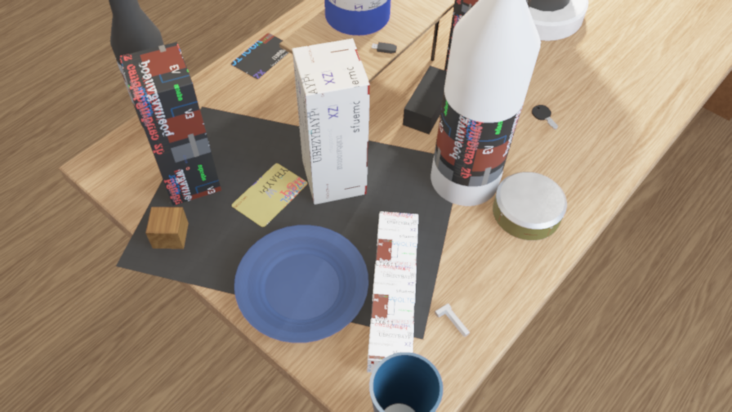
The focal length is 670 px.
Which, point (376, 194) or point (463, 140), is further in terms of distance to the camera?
point (376, 194)

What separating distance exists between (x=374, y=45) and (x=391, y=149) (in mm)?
137

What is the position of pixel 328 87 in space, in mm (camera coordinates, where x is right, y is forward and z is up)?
(-38, 691, 121)

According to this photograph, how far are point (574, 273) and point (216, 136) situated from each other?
1.167 meters

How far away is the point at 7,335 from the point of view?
1.631 m

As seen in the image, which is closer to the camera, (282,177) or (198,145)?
(198,145)

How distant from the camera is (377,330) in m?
0.706

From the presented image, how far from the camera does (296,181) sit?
0.862 meters

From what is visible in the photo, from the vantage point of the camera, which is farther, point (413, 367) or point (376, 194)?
point (376, 194)

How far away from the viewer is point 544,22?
998 mm

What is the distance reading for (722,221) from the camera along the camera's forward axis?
6.107ft

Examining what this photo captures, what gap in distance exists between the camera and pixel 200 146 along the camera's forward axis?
2.544ft

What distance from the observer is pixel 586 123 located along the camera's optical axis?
92.9cm

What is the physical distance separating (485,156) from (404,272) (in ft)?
0.529

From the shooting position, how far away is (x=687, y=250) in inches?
71.09

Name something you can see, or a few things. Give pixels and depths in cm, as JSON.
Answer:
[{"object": "can", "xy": [529, 206], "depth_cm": 80.4}, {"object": "card", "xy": [261, 56], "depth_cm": 99.4}, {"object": "cube", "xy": [167, 227], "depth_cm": 77.5}, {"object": "block", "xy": [426, 101], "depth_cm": 90.2}]

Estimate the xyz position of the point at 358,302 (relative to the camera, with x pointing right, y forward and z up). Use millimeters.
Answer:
(-9, 748, -107)

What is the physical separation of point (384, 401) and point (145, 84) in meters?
0.406
